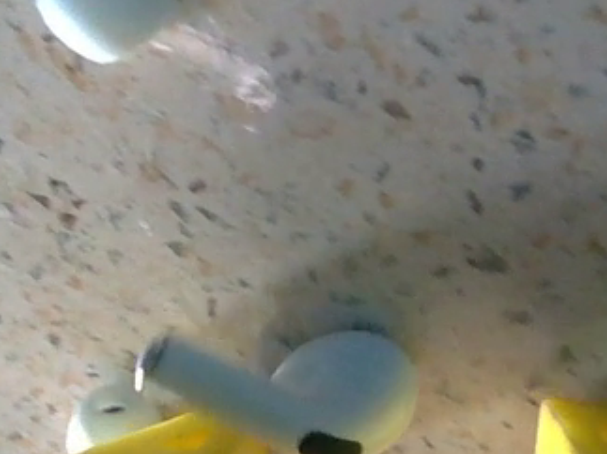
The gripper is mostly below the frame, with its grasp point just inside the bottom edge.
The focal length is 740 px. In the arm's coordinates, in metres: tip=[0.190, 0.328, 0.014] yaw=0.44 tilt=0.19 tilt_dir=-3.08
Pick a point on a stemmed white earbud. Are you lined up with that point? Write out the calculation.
Stemmed white earbud: at (337, 389)
Spot straight below the gripper: (402, 437)
Gap right in the picture ≈ -0.007 m
Gap up in the picture ≈ 0.011 m
Picture right, in the arm's axes = (cos(yaw), sin(yaw)) = (cos(0.44), sin(0.44)) = (0.905, 0.426)
Picture up, in the arm's axes = (-sin(yaw), cos(yaw)) = (-0.426, 0.905)
Move = gap right × picture right + gap up × picture up = -0.007 × (0.905, 0.426) + 0.011 × (-0.426, 0.905) = (-0.011, 0.007) m
Target = tip + move = (0.190, 0.328) + (-0.011, 0.007) = (0.179, 0.335) m
Distance to move = √((-0.011)² + 0.007²) = 0.013 m
Lined up (within 0.02 m)? 0.013 < 0.02, so yes
